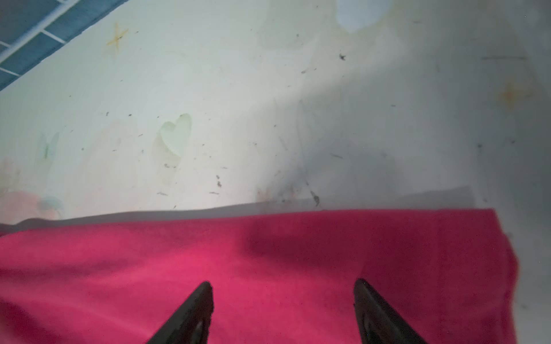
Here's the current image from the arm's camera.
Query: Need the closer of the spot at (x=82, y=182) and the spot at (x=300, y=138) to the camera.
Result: The closer one is the spot at (x=300, y=138).
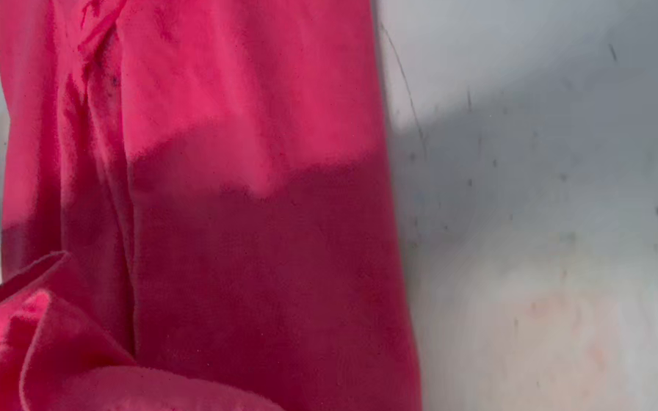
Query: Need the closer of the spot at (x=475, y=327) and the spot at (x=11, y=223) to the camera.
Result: The closer one is the spot at (x=475, y=327).
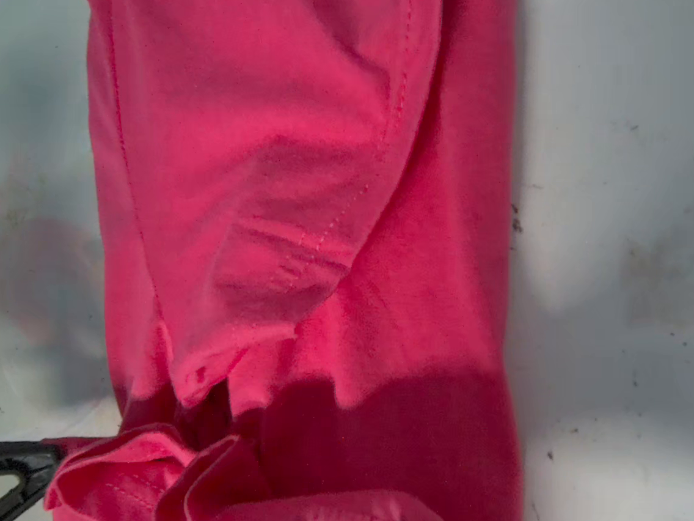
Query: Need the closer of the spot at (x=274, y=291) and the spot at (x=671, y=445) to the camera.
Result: The closer one is the spot at (x=671, y=445).
